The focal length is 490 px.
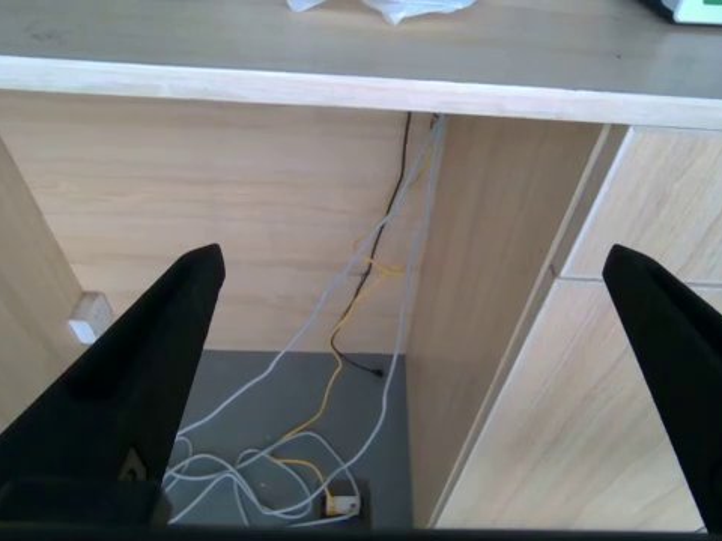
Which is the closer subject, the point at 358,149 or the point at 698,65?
the point at 698,65

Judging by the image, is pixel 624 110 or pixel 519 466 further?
pixel 519 466

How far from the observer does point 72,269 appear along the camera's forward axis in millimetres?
1115

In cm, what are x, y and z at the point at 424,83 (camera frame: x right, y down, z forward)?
(3.6, -10.6, 28.0)

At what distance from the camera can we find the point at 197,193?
95.8cm

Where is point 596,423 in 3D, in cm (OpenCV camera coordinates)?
(26.5, 17.3, 54.2)

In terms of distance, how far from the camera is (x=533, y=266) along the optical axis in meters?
0.422

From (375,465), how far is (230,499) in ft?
1.056

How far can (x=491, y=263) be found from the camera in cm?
54.4

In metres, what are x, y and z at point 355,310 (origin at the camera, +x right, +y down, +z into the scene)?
(-0.013, 0.097, 1.169)

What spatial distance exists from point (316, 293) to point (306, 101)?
87.0 centimetres

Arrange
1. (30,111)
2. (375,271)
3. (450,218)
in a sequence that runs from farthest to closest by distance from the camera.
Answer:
(375,271)
(30,111)
(450,218)

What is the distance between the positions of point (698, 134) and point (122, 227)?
1003mm

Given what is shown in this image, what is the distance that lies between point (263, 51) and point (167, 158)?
2.234ft

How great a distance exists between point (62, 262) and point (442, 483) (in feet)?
2.940

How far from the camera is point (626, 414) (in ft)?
1.738

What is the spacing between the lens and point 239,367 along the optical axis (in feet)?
4.134

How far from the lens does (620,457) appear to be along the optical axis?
60.8 cm

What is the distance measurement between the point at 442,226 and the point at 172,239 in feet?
1.884

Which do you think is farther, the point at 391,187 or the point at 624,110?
the point at 391,187

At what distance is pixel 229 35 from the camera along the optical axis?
0.309m

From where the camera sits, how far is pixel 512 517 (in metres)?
0.755

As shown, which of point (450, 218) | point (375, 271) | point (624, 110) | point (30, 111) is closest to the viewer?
point (624, 110)
